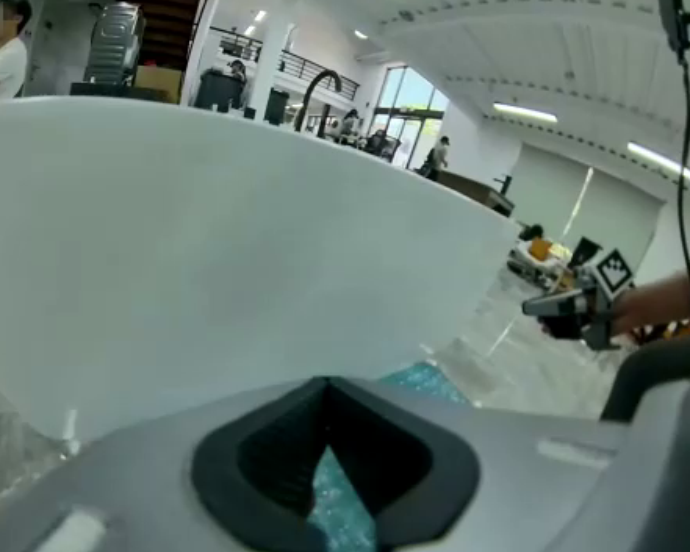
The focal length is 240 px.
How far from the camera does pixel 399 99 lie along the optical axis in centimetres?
676.0

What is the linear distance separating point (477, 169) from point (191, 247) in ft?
21.500

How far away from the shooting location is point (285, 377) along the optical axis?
1.398 feet

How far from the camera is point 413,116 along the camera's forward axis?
653.8 cm

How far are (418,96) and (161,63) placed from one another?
7.093m

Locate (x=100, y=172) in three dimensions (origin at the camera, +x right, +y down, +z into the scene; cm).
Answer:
(-20.5, -8.6, 12.7)

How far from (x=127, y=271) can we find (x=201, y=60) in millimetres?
4683

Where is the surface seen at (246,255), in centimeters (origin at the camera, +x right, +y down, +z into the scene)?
(-11.1, -2.3, 25.3)

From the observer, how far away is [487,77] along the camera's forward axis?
9.838ft

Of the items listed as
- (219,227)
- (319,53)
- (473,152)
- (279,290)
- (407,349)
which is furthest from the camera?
(319,53)

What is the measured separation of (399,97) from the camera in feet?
22.091

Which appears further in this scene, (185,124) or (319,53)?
(319,53)

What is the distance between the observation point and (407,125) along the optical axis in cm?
676.7

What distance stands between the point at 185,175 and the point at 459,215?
0.477m

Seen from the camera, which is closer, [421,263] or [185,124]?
[185,124]

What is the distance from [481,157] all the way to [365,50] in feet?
21.503

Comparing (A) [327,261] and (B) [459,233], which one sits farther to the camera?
(B) [459,233]

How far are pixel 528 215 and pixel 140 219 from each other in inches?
254.45

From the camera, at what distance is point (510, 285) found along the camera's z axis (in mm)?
2325

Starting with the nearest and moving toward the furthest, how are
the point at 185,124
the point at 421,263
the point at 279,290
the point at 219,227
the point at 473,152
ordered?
the point at 185,124 → the point at 219,227 → the point at 279,290 → the point at 421,263 → the point at 473,152

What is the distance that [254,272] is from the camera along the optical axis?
27.1cm

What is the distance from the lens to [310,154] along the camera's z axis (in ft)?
0.757

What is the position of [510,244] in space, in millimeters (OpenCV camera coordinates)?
(615, -107, 795)
